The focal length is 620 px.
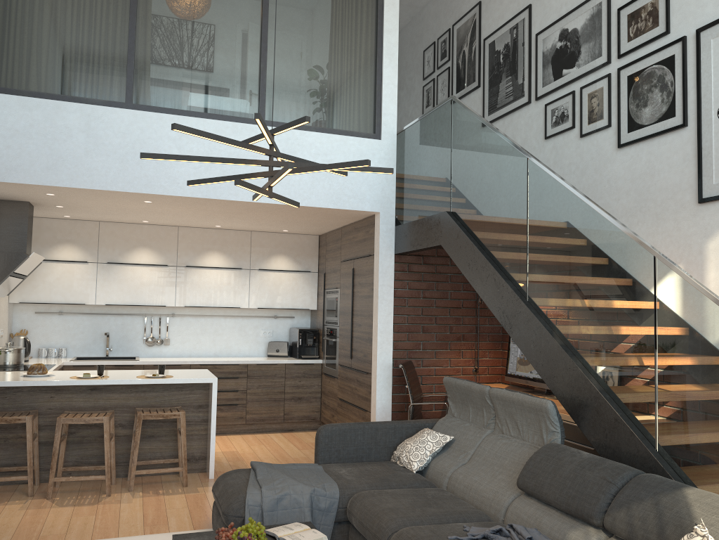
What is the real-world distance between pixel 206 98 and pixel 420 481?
145 inches

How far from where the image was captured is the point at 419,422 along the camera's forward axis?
15.0 feet

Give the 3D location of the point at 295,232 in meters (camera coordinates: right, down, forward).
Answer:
(-0.79, -0.46, 7.68)

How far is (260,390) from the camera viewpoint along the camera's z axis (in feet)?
23.9

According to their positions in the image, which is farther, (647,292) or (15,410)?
(15,410)

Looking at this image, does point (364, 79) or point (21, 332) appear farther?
point (21, 332)

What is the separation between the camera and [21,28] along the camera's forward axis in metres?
5.03

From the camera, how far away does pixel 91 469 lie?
198 inches

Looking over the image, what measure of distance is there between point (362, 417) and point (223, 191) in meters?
2.57

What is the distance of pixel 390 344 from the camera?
593 cm

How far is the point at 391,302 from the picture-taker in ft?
19.5

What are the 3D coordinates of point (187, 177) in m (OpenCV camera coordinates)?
(-1.48, -0.80, 5.37)

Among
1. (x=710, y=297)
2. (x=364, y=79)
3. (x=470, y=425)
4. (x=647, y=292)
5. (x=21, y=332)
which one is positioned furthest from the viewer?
(x=21, y=332)

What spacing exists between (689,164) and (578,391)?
1924mm

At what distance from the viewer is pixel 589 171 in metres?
5.21

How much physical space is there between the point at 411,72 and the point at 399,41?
781 mm

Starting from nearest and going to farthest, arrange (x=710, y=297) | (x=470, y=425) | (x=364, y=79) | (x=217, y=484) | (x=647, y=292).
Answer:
(x=710, y=297), (x=647, y=292), (x=217, y=484), (x=470, y=425), (x=364, y=79)

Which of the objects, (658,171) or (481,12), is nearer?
(658,171)

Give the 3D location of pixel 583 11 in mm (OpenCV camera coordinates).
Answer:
(1923, -2212, 5338)

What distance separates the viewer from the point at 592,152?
5176 millimetres

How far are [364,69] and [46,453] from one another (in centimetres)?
441

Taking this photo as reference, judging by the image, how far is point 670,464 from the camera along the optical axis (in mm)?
2890

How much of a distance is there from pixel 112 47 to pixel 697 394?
5.00 meters
